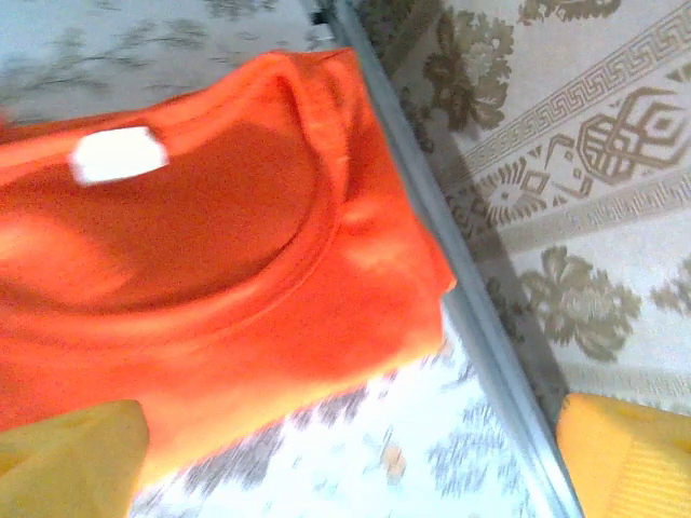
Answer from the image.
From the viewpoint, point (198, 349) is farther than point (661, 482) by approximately 8.4 cm.
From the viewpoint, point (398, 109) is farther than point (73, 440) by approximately 21.3 cm.
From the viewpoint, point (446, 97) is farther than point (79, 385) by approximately 11.1 cm.
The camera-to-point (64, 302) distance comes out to 13.9 cm.
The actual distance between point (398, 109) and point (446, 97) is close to 4.3 cm.
